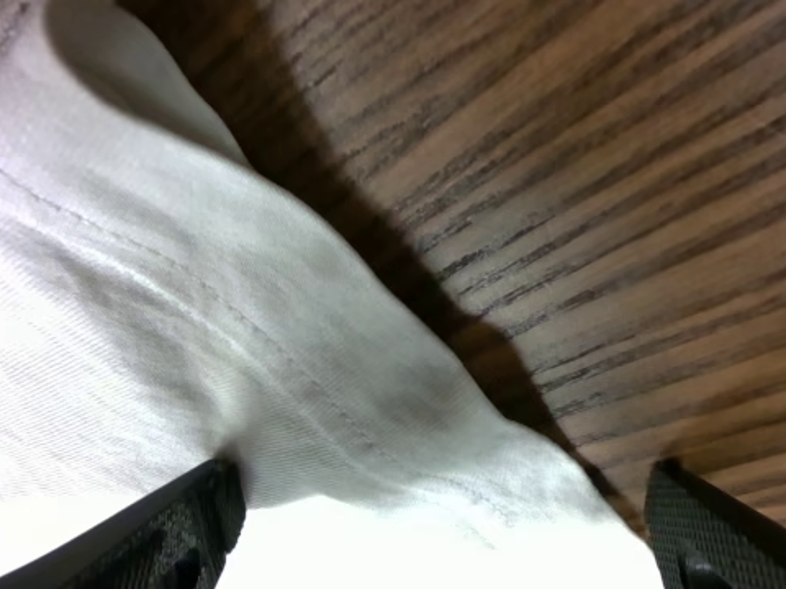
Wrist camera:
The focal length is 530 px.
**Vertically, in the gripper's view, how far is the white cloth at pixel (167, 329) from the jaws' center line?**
up 3.4 cm

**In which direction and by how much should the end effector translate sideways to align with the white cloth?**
left 4.1 cm

